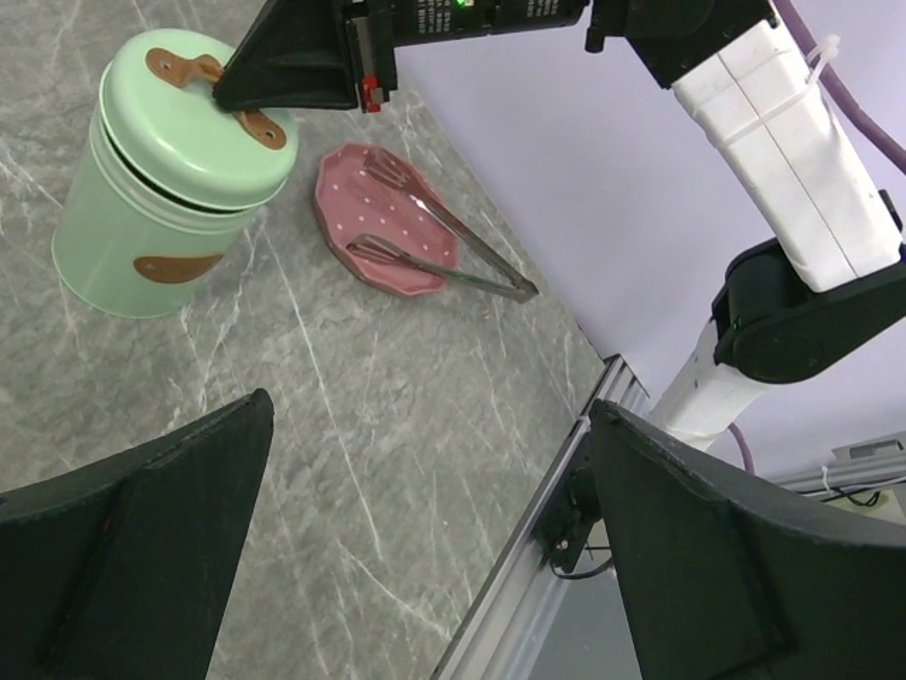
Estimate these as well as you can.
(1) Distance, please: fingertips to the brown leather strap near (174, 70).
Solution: 267mm
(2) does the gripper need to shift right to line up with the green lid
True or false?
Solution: false
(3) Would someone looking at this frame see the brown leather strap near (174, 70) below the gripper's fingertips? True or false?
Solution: false
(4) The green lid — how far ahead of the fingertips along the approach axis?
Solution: 183mm
